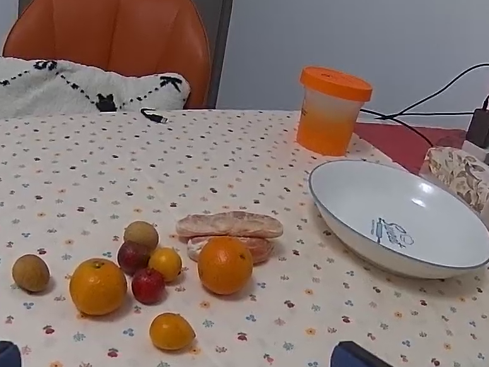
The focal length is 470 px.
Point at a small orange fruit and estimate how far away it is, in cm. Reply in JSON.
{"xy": [170, 331], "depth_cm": 28.3}
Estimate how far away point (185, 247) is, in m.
0.387
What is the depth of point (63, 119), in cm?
59.9
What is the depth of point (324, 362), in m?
0.295
